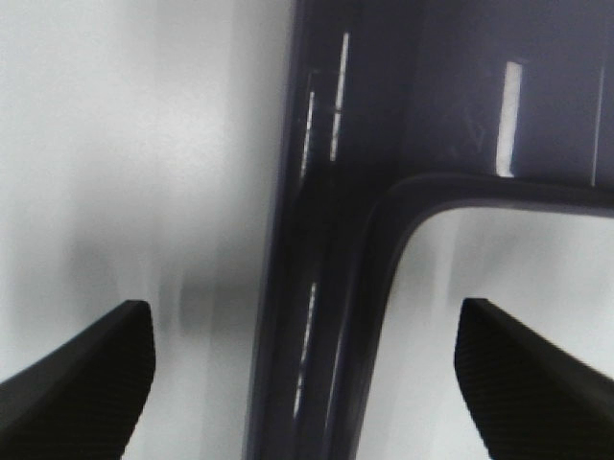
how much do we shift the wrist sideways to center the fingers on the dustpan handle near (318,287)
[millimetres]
right by 5 millimeters
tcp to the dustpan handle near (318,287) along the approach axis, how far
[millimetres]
approx. 33 millimeters
